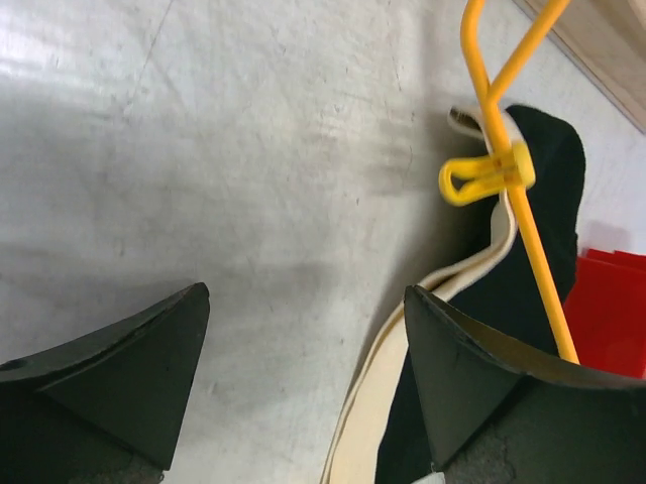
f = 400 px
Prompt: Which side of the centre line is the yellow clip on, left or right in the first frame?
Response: right

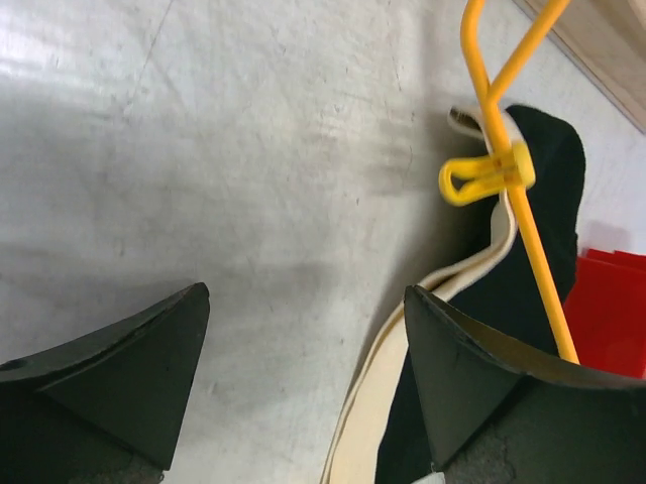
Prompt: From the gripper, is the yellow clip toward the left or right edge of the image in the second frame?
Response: right

